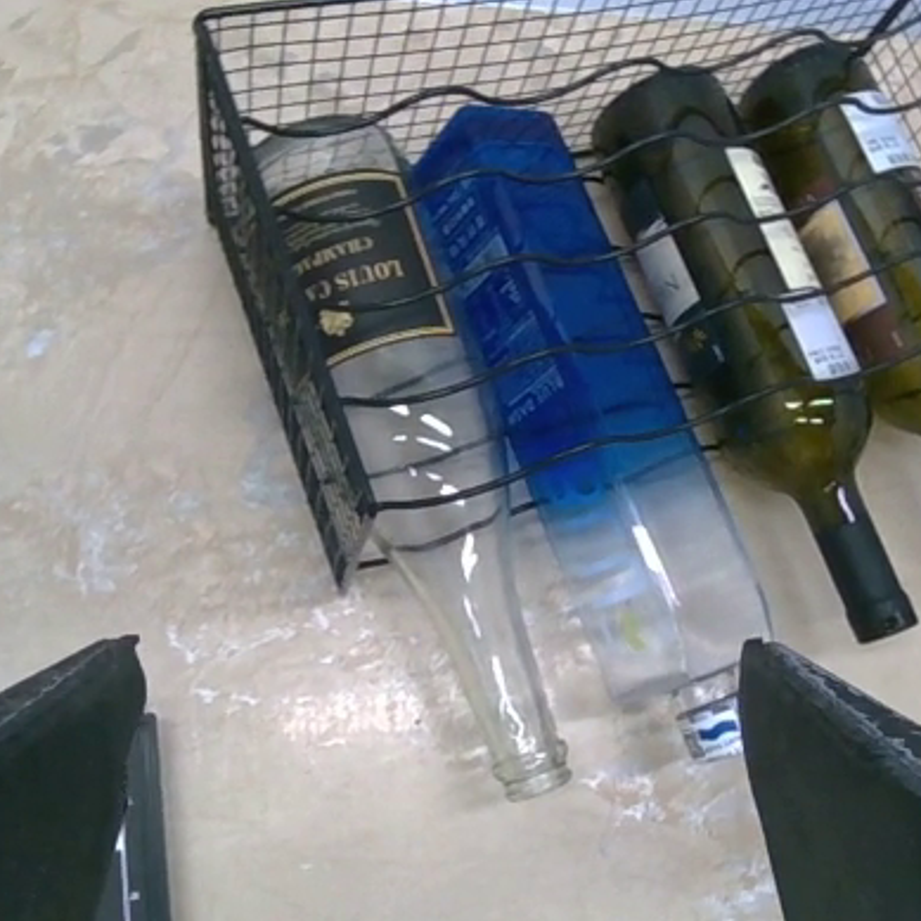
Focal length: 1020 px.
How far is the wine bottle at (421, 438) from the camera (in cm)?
42.2
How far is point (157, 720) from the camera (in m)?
0.434
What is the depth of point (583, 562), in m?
0.448
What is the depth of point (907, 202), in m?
0.509
